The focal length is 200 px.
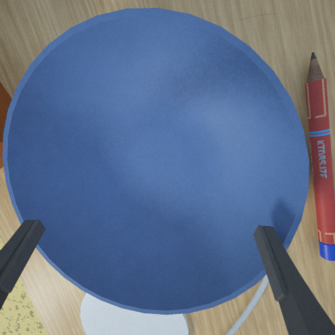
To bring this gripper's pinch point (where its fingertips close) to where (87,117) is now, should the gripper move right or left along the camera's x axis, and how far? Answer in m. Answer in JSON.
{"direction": "left", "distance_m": 0.042}

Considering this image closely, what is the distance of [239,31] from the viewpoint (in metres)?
0.113

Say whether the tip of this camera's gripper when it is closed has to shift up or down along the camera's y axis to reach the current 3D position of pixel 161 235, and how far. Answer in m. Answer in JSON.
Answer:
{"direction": "down", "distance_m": 0.019}

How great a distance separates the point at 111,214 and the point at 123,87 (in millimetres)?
88

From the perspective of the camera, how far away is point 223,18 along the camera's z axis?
113 millimetres

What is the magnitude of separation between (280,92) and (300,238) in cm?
10.2

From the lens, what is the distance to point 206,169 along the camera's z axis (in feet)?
0.425

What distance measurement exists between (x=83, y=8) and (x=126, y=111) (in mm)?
68

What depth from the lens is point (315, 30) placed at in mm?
107

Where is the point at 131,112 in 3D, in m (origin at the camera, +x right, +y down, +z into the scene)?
(-0.024, -0.036, 0.130)

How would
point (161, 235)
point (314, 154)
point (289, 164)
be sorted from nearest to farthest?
1. point (289, 164)
2. point (314, 154)
3. point (161, 235)

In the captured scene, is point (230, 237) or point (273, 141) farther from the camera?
point (230, 237)

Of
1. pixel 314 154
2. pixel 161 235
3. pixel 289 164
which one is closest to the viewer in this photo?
pixel 289 164

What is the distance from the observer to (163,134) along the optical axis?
129 mm

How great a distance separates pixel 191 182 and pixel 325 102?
86 mm

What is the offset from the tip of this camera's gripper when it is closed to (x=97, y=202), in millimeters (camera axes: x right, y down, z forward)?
(-42, -4, 45)

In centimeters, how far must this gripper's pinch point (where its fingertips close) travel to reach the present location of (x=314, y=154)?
10.2

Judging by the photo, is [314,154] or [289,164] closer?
[289,164]

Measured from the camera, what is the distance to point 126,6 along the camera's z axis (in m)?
0.121

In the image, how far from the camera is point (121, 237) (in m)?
0.144

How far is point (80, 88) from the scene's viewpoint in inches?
4.58

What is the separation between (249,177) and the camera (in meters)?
0.115

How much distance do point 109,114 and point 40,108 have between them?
39 mm

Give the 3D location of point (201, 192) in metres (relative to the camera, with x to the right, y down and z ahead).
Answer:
(0.023, 0.017, 0.133)

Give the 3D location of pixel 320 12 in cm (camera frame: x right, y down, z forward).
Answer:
(8.1, -8.2, 10.5)

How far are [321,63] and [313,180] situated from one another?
6.6cm

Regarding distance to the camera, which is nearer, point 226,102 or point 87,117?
point 226,102
